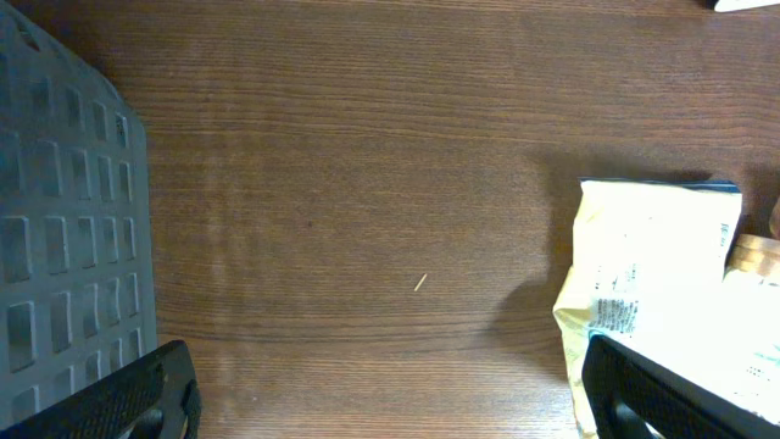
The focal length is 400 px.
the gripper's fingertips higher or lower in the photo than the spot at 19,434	Higher
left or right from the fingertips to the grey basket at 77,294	Left
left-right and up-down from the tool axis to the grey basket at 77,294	0.161 m left / 0.051 m down
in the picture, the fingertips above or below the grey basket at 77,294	Below
